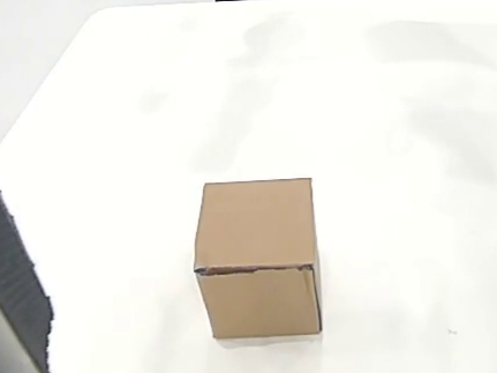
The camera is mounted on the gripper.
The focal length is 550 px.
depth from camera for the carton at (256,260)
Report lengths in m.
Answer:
0.356 m
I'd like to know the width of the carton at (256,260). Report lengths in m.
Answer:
0.080 m
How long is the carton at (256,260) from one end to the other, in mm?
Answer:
115 mm
